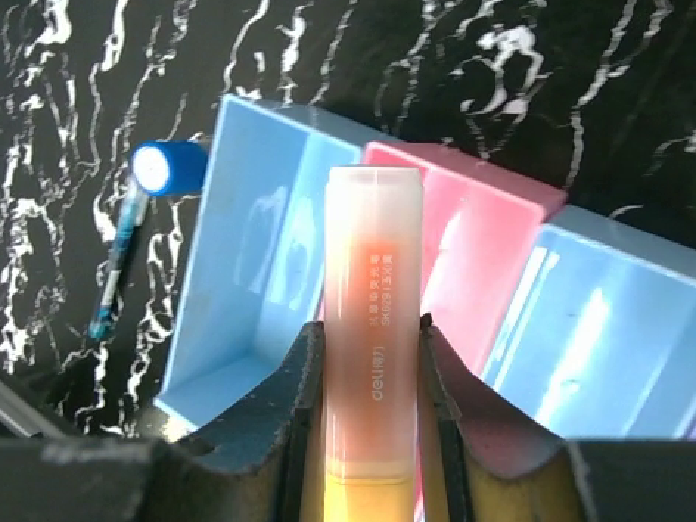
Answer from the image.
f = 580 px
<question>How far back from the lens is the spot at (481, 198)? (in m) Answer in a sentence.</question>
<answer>The spot at (481, 198) is at a depth of 0.26 metres.</answer>
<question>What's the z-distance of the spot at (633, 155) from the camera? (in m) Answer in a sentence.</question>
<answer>The spot at (633, 155) appears at a camera distance of 0.25 metres.</answer>
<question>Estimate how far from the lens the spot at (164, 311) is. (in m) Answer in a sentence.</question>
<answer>The spot at (164, 311) appears at a camera distance of 0.40 metres.</answer>
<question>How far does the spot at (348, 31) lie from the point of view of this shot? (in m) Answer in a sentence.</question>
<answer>From where the picture was taken, the spot at (348, 31) is about 0.30 metres away.</answer>
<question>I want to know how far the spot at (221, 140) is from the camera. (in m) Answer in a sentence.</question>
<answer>The range from the camera to the spot at (221, 140) is 0.27 metres.</answer>
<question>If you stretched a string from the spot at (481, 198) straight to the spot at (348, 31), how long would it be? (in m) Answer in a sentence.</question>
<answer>The straight-line distance between the spot at (481, 198) and the spot at (348, 31) is 0.12 metres.</answer>
